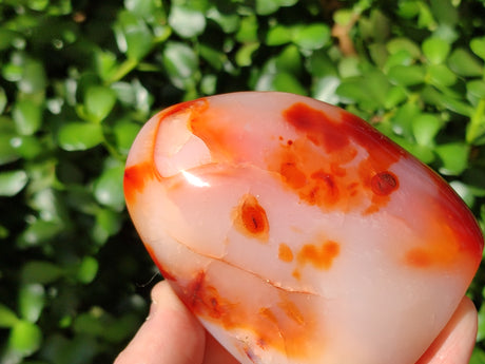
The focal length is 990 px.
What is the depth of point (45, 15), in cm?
29.2
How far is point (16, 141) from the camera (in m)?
0.279
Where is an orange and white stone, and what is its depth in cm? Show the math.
Position in the image: (302, 241)
Edges: (140, 133), (438, 332)
Apparent size = √((438 − 140)² + (332 − 133)²) = 358 px
Real size ≈ 9.6 cm
Distance from the camera = focal length × real size / apparent size = 990 × 9.6 / 358 = 26.5 cm
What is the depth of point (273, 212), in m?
0.261
